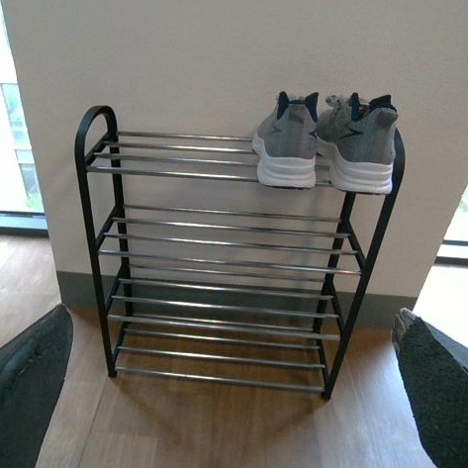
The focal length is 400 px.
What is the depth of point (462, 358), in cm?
7.7
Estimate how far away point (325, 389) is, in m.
0.826
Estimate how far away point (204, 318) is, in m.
1.009
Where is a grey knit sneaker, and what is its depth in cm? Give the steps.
Pixel: (285, 141)
Endpoints: (283, 186), (286, 94)
Span in pixels = sqrt((286 - 283)**2 + (186 - 94)**2) = 92 px
Real span ~ 13.1 cm
Distance from the camera = focal length * real span / span in pixels = 400 * 13.1 / 92 = 57.0 cm
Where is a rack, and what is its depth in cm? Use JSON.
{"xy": [190, 314], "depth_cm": 101.6}
